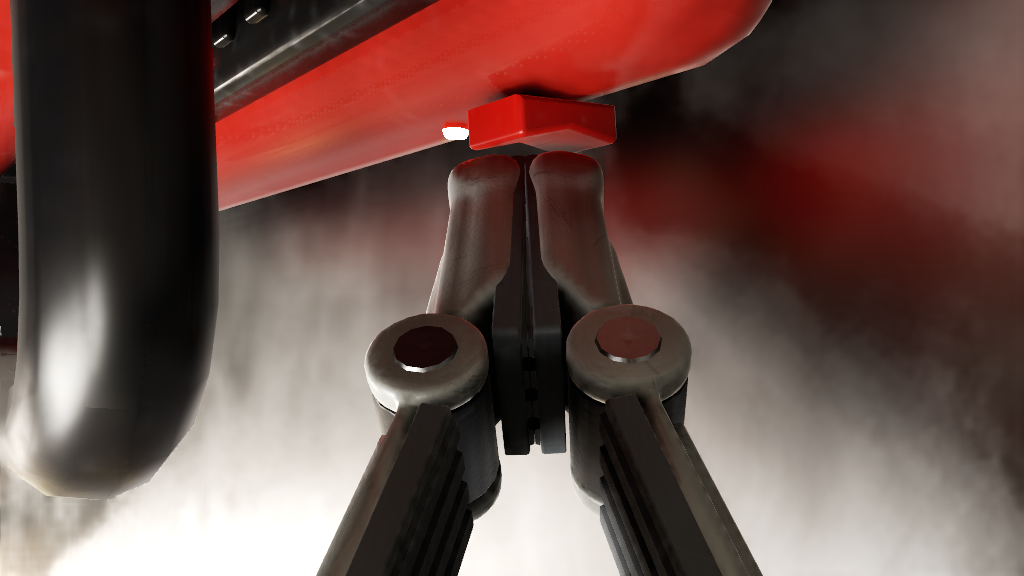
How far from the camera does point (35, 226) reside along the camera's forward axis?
0.09 meters

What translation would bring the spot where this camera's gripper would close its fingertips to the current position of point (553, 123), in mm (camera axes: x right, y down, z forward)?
(3, -21, -9)

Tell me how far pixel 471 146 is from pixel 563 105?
16 millimetres

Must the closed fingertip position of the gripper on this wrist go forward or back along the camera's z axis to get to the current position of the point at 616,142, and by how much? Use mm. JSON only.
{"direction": "forward", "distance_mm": 25}

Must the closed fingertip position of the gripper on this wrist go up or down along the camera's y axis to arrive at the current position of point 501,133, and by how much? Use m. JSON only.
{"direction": "up", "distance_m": 0.019}

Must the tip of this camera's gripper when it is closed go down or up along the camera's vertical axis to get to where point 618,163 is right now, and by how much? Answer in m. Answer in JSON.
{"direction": "up", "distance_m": 0.019}

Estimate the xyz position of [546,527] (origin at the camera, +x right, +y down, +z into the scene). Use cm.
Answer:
(0.7, 4.8, 17.0)

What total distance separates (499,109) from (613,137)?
2.0cm

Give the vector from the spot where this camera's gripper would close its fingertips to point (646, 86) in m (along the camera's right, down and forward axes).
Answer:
(0.022, -0.033, 0.020)

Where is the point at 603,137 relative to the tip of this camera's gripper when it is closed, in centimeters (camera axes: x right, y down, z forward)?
(1.2, -2.0, -0.2)

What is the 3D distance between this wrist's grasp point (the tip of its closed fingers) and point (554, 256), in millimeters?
21

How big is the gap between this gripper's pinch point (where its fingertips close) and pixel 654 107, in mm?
41

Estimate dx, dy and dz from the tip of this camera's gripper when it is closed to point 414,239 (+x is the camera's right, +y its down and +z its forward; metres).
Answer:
(-0.028, -0.008, 0.082)

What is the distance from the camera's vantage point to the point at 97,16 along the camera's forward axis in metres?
0.09

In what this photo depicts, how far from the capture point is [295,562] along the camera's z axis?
261mm

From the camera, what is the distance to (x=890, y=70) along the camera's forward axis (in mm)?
119

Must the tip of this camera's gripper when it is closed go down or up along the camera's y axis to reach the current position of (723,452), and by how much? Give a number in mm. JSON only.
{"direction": "down", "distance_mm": 31}

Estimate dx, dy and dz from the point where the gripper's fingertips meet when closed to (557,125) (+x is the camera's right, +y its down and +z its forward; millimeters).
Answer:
(4, -20, -8)

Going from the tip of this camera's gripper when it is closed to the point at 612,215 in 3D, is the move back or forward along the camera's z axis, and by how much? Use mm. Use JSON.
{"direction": "forward", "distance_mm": 25}
